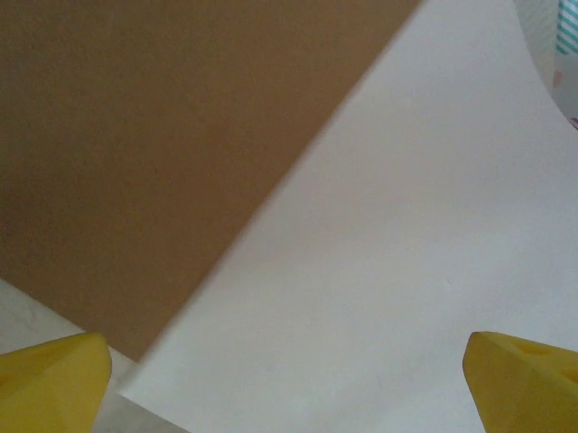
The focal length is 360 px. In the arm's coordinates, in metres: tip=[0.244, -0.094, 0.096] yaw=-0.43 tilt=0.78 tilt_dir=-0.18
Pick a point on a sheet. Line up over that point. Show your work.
Sheet: pixel (379, 271)
Where the gripper would land: (155, 267)
Gap right in the picture ≈ 0.163 m
Gap up in the picture ≈ -0.052 m
Picture right, in the arm's axes = (cos(yaw), sin(yaw)) = (cos(-0.43), sin(-0.43)) = (0.909, -0.417)
Picture up, in the arm's axes = (-sin(yaw), cos(yaw)) = (0.417, 0.909)
Move = gap right × picture right + gap up × picture up = 0.163 × (0.909, -0.417) + (-0.052) × (0.417, 0.909) = (0.126, -0.115) m
Target = tip + move = (0.244, -0.094) + (0.126, -0.115) = (0.370, -0.209) m
Distance to move = √(0.126² + (-0.115)²) = 0.171 m
Lined up already (within 0.02 m)? 0.171 ≥ 0.02, so no
